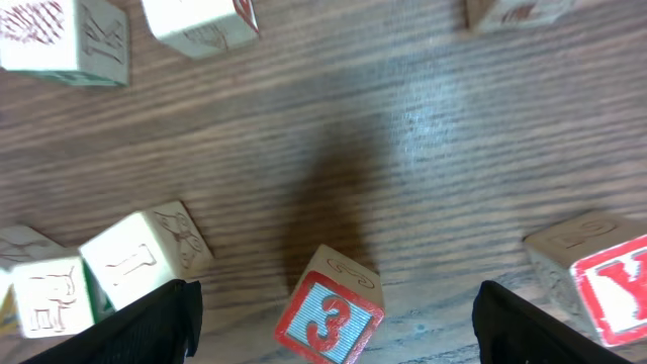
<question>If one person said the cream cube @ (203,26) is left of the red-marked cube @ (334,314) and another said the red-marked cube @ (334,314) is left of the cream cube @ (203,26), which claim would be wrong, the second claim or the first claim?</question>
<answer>the second claim</answer>
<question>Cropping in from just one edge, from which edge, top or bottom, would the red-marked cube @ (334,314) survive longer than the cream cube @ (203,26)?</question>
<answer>top</answer>
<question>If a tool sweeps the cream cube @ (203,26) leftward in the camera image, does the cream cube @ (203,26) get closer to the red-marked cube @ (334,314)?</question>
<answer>no</answer>
